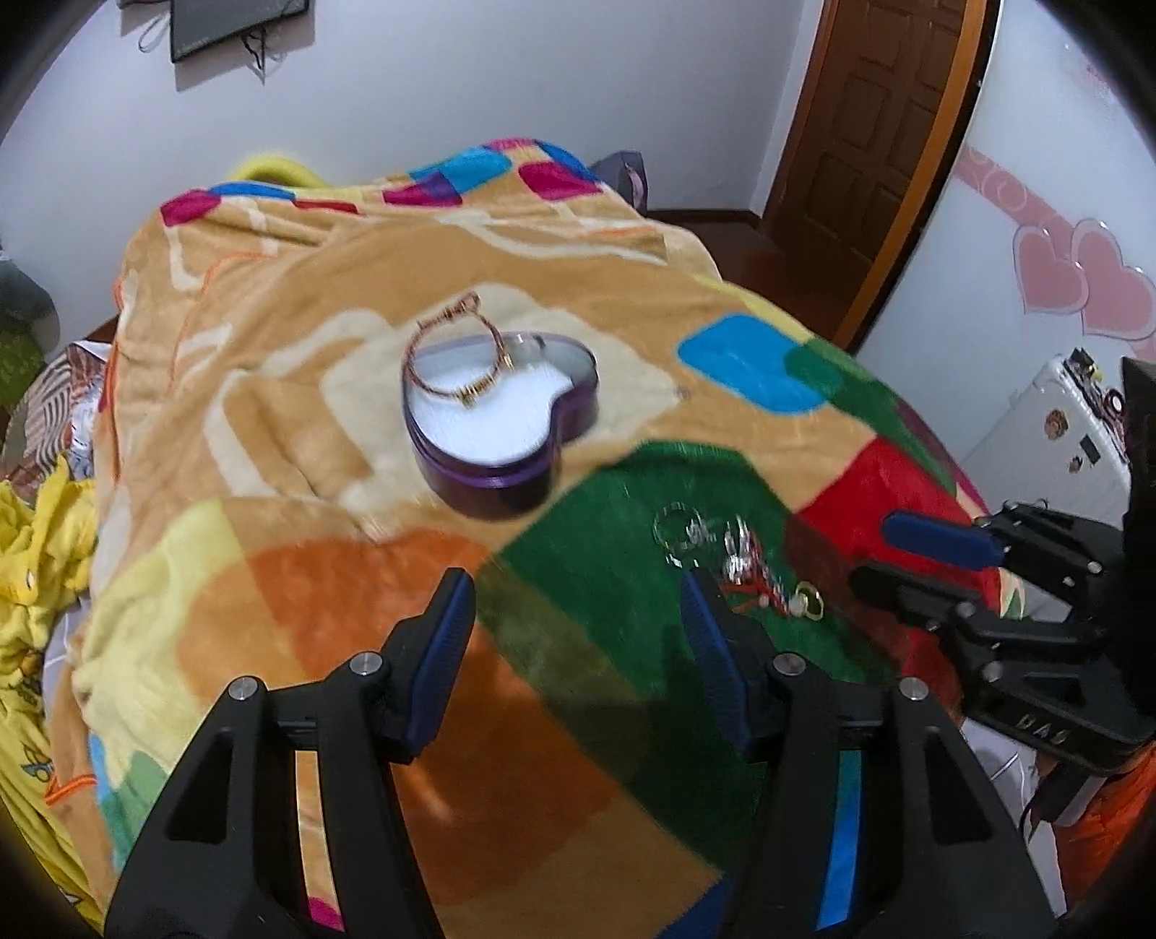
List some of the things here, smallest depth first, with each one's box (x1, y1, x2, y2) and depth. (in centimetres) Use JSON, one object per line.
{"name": "colorful patterned blanket", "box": [51, 140, 1014, 939], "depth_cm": 15.1}
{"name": "gold ring", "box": [794, 581, 825, 621], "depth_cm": 17.2}
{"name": "purple heart-shaped box", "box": [402, 332, 599, 519], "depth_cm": 18.3}
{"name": "copper wire bracelet", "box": [403, 291, 513, 407], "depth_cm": 23.9}

